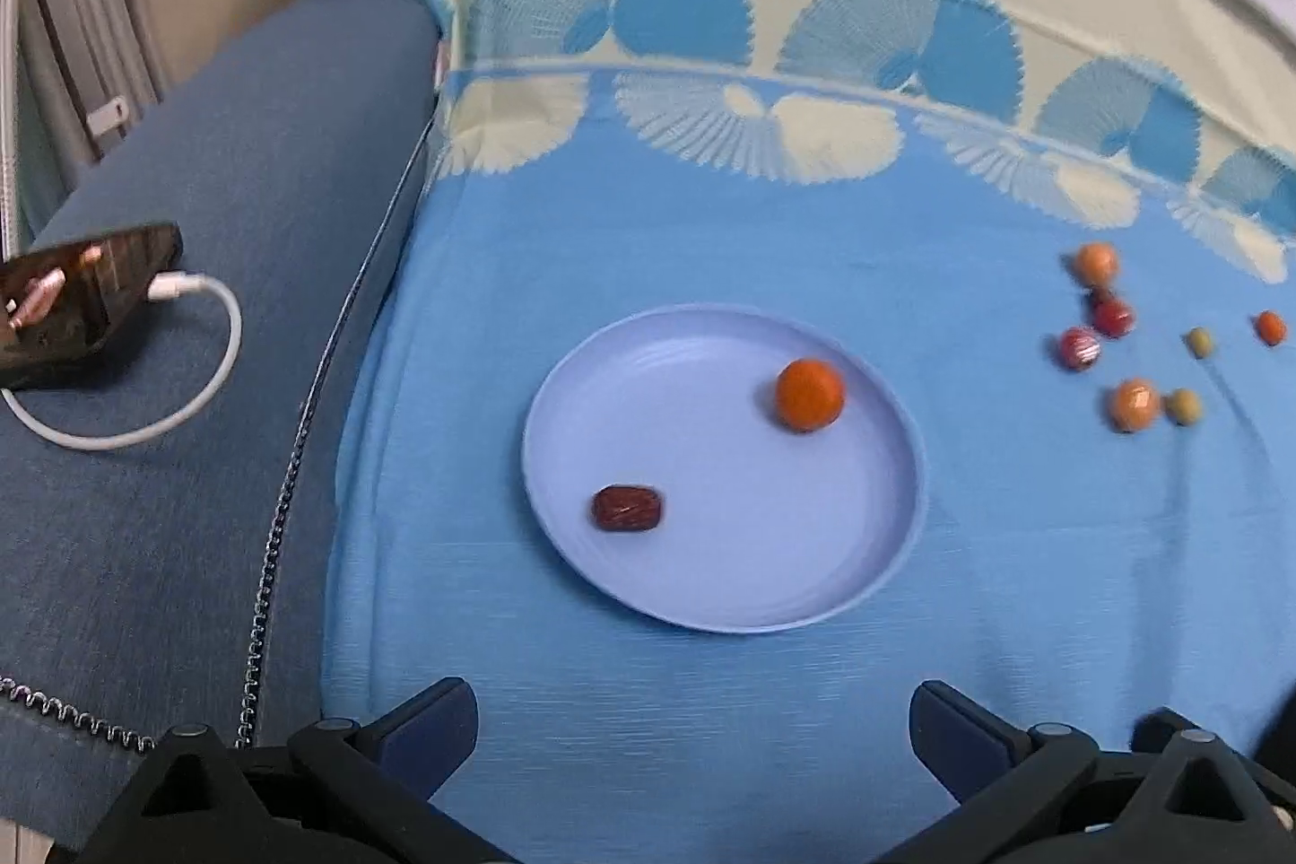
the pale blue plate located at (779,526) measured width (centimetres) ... 20
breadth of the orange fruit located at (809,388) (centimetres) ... 4
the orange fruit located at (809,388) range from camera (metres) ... 0.34
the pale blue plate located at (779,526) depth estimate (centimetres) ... 33
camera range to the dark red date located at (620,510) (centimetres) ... 30
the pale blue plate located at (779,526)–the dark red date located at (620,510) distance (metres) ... 0.08
